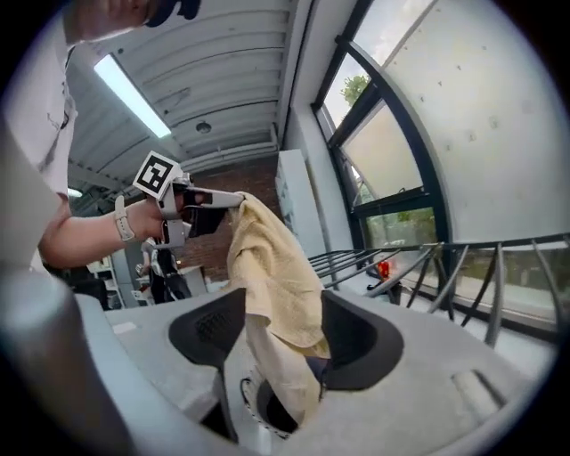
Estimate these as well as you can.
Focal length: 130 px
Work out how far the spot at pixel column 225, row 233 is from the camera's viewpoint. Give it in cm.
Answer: Approx. 226.8 centimetres
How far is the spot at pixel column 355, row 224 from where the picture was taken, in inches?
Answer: Approx. 52.6 inches
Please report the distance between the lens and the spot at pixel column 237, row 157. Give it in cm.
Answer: Approx. 210.0 centimetres
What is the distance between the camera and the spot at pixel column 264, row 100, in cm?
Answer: Approx. 143.7 centimetres
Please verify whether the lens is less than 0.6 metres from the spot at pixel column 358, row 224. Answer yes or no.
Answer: No
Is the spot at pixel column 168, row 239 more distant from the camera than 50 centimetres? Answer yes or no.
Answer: No
